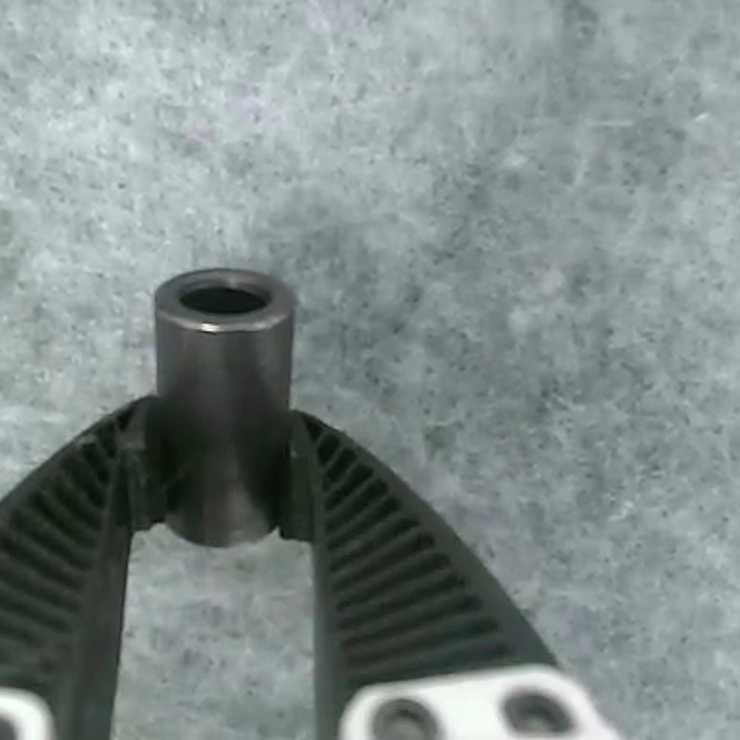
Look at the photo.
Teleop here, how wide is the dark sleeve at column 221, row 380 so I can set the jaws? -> ~18 millimetres
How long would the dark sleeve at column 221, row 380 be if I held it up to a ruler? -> ~41 millimetres
